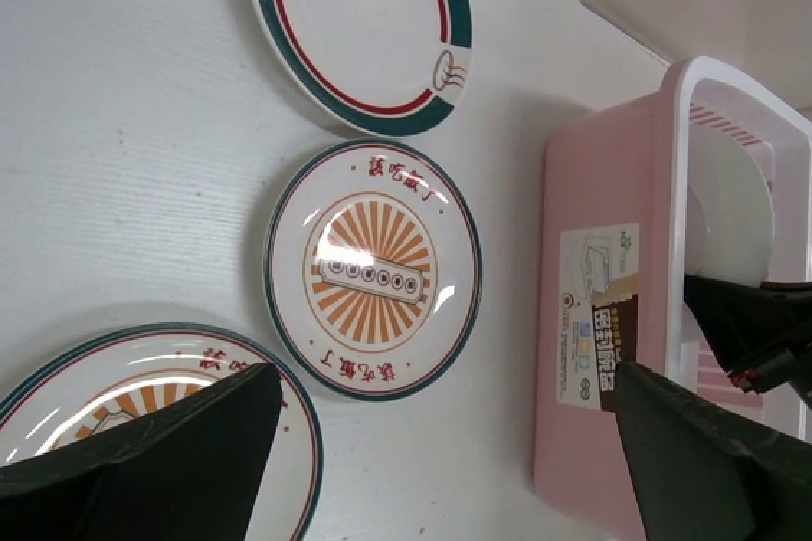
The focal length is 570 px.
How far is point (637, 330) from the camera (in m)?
0.428
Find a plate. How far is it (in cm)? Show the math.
Pixel: (372, 248)
Opposite edges: (373, 140), (373, 399)
Apparent size = 399 − 140 = 259 px
Physical size ≈ 17.4 cm
Distance from the camera = focal length × physical size / apparent size = 570 × 17.4 / 259 = 38.3 cm
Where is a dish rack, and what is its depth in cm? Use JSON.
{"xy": [615, 167], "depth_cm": 44.7}
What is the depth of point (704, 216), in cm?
42.0
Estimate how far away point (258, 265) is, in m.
0.340
